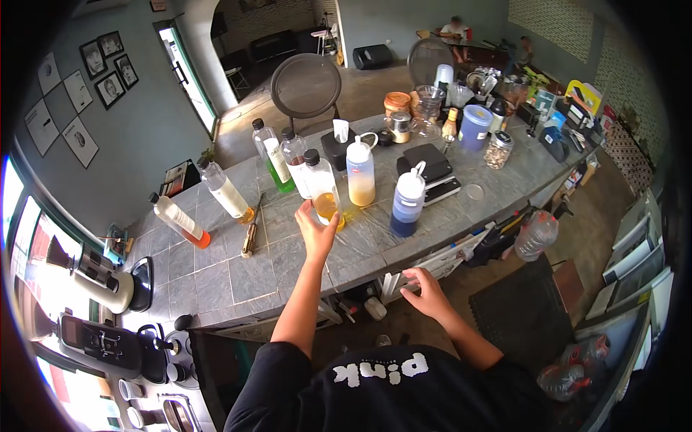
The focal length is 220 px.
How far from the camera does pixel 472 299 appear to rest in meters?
1.289

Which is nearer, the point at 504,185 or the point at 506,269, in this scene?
the point at 504,185

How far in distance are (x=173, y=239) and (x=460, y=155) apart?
3.869 ft

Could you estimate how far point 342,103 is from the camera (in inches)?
97.40

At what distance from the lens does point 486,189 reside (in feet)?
2.120

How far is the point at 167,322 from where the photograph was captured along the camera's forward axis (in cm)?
50.6

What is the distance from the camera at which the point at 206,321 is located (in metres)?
0.521

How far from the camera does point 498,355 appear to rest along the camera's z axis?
0.960 feet

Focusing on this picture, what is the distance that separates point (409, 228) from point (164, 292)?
2.820 feet

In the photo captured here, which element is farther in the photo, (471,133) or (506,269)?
(506,269)

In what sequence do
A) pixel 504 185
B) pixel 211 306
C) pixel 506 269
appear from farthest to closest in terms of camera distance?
pixel 506 269 > pixel 504 185 > pixel 211 306

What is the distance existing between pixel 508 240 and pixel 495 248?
13.8 centimetres

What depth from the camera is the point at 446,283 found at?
4.587 feet

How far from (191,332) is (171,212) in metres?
0.374

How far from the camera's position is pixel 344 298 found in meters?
1.254

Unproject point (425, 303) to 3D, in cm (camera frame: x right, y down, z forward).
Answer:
(16.5, 17.6, 40.0)

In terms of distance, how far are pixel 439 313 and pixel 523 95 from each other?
1.322m

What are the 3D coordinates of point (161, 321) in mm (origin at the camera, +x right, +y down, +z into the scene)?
(-639, 369, 507)

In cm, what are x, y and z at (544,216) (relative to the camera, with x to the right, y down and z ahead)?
(138.5, -0.4, 104.7)

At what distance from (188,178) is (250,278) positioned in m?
1.155

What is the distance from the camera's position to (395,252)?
1.905 feet

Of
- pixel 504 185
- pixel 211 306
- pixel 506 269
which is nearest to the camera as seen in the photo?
pixel 211 306
